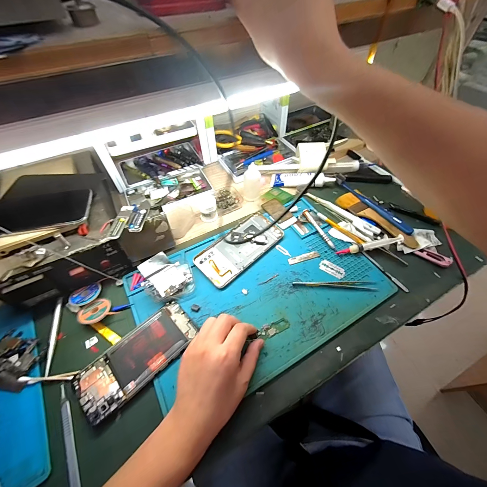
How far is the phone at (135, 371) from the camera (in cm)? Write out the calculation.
Edge pixels: (79, 405), (189, 317)
Real size across the line of sight ≈ 19.1 cm
Size in the image = √((189 − 79)² + (405 − 317)²) = 141 px
Focal length ≈ 240 px
Depth = focal length × real size ÷ size in the image = 240 × 19.1 ÷ 141 = 32.5 cm
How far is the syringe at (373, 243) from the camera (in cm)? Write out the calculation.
Edge pixels: (336, 253), (404, 238)
Real size across the line of sight ≈ 12.3 cm
Size in the image = √((404 − 336)² + (253 − 238)²) = 70 px
Depth = focal length × real size ÷ size in the image = 240 × 12.3 ÷ 70 = 42.2 cm
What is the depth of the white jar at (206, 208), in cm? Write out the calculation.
Edge pixels: (206, 195), (211, 222)
Real size across the line of sight ≈ 5.4 cm
Size in the image = √((211 − 206)² + (222 − 195)²) = 27 px
Depth = focal length × real size ÷ size in the image = 240 × 5.4 ÷ 27 = 48.0 cm
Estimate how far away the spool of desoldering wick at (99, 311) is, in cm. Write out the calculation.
Edge pixels: (77, 320), (111, 303)
Real size across the line of sight ≈ 5.8 cm
Size in the image = √((111 − 77)² + (320 − 303)²) = 38 px
Depth = focal length × real size ÷ size in the image = 240 × 5.8 ÷ 38 = 36.6 cm
